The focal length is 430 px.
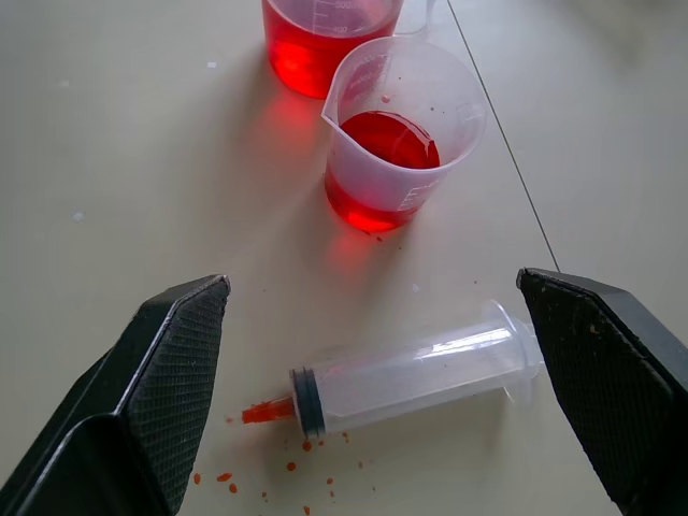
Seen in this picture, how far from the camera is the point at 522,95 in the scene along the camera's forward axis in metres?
0.334

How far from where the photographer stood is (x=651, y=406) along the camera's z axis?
0.200 feet

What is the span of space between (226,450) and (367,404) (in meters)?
0.080

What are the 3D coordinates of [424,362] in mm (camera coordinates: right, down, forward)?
(51, 62, 250)

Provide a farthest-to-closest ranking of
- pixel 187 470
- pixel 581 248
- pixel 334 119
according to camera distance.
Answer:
pixel 581 248
pixel 334 119
pixel 187 470

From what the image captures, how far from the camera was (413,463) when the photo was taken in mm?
234

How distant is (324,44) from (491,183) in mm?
148

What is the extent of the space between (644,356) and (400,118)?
22.2 cm

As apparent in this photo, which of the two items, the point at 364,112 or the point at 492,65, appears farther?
the point at 492,65

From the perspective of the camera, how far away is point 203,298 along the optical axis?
86 mm

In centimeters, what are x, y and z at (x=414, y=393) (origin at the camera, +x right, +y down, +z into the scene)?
(4.4, 7.9, 24.3)

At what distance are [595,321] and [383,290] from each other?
19.6 centimetres

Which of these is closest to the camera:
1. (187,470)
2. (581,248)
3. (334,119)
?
(187,470)

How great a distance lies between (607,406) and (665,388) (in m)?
0.013

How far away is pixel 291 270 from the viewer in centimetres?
26.6

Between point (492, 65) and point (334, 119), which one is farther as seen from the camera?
point (492, 65)

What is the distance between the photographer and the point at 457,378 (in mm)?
249

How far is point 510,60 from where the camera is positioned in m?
0.344

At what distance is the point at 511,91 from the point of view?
334 mm

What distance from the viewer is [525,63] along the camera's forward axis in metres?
0.345

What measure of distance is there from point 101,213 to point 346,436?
19.9 cm

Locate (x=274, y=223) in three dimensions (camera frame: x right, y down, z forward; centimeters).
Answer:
(-4.1, -2.2, 27.5)
